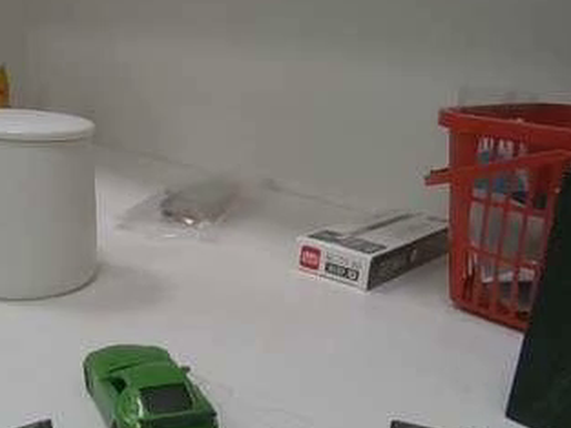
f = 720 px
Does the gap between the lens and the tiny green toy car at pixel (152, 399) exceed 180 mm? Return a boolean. true
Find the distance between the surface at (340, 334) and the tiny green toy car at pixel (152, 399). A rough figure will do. 158 mm
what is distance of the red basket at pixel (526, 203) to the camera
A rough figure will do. 397 mm
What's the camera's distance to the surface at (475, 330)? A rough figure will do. 419 mm
